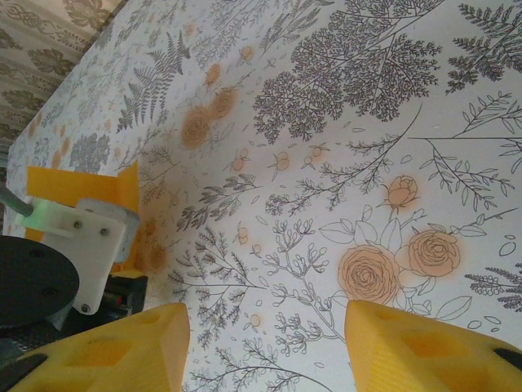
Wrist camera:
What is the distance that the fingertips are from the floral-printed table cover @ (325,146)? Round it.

0.16 metres away.

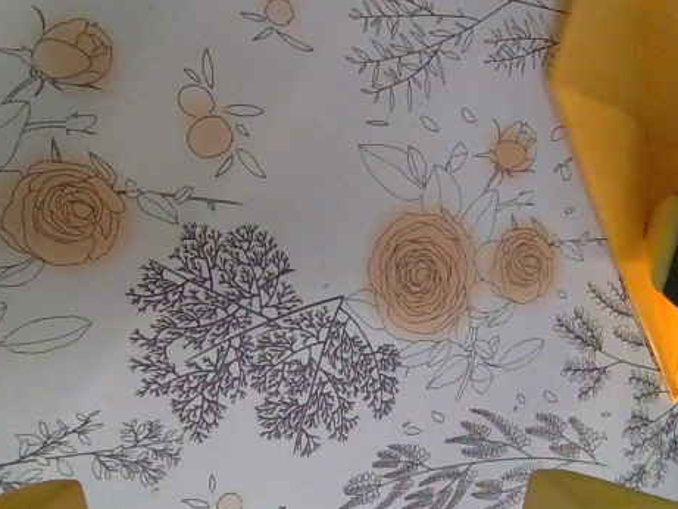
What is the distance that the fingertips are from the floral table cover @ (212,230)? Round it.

0.09 metres away.

